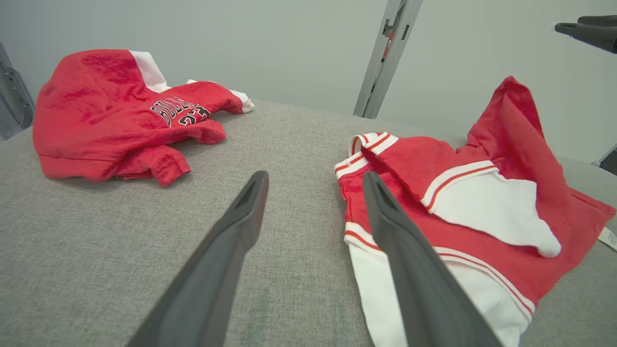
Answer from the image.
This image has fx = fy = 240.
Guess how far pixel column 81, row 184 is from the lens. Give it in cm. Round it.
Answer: approximately 19 cm
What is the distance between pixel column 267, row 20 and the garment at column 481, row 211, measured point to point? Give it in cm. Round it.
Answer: approximately 58 cm
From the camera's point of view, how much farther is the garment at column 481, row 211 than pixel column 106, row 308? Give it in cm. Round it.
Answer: approximately 9 cm
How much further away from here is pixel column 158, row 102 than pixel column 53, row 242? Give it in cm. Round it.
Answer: approximately 9 cm
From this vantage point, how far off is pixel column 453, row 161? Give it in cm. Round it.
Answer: approximately 27 cm
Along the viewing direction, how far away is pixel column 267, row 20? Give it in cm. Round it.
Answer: approximately 55 cm
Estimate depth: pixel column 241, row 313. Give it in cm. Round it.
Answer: approximately 15 cm
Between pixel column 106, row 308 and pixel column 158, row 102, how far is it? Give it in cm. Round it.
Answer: approximately 19 cm
